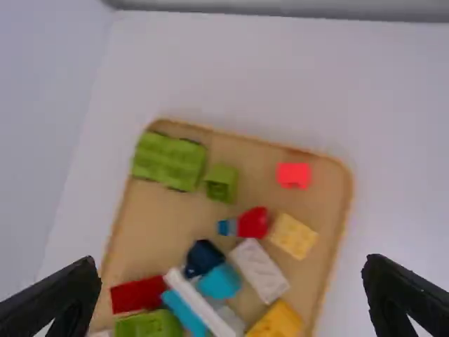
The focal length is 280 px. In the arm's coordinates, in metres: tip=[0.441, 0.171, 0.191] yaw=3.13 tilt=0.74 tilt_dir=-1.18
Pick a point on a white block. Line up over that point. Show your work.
White block: pixel (259, 269)
Going straight down, the gripper lands at: (296, 243)
Error right in the image ~ -0.040 m
Error up in the image ~ -0.028 m
Image right, in the arm's axes = (cos(yaw), sin(yaw)) = (cos(3.13), sin(3.13)) = (-1.000, 0.012)
Image up, in the arm's axes = (-sin(yaw), cos(yaw)) = (-0.012, -1.000)
Move = error right * image right + error up * image up = -0.040 * (-1.000, 0.012) + (-0.028) * (-0.012, -1.000) = (0.040, 0.028) m
New position = tip + move = (0.441, 0.171) + (0.040, 0.028) = (0.481, 0.199) m
Length of the move = sqrt(0.040**2 + 0.028**2) = 0.049 m
Lined up before moving (within 0.02 m)? 0.049 >= 0.02, so no
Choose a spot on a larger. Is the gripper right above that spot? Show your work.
Larger: pixel (169, 161)
Going straight down, the gripper lands at: (296, 243)
Error right in the image ~ -0.143 m
Error up in the image ~ 0.093 m
Image right, in the arm's axes = (cos(yaw), sin(yaw)) = (cos(3.13), sin(3.13)) = (-1.000, 0.012)
Image up, in the arm's axes = (-sin(yaw), cos(yaw)) = (-0.012, -1.000)
Move = error right * image right + error up * image up = -0.143 * (-1.000, 0.012) + 0.093 * (-0.012, -1.000) = (0.142, -0.095) m
New position = tip + move = (0.441, 0.171) + (0.142, -0.095) = (0.583, 0.076) m
Length of the move = sqrt(0.142**2 + (-0.095)**2) = 0.171 m
Lined up (within 0.02 m)? 0.171 >= 0.02, so no
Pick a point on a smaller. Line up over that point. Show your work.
Smaller: pixel (222, 184)
Going straight down, the gripper lands at: (296, 243)
Error right in the image ~ -0.076 m
Error up in the image ~ 0.063 m
Image right, in the arm's axes = (cos(yaw), sin(yaw)) = (cos(3.13), sin(3.13)) = (-1.000, 0.012)
Image up, in the arm's axes = (-sin(yaw), cos(yaw)) = (-0.012, -1.000)
Move = error right * image right + error up * image up = -0.076 * (-1.000, 0.012) + 0.063 * (-0.012, -1.000) = (0.075, -0.064) m
New position = tip + move = (0.441, 0.171) + (0.075, -0.064) = (0.516, 0.107) m
Length of the move = sqrt(0.075**2 + (-0.064)**2) = 0.099 m
Lined up before moving (within 0.02 m)? 0.099 >= 0.02, so no
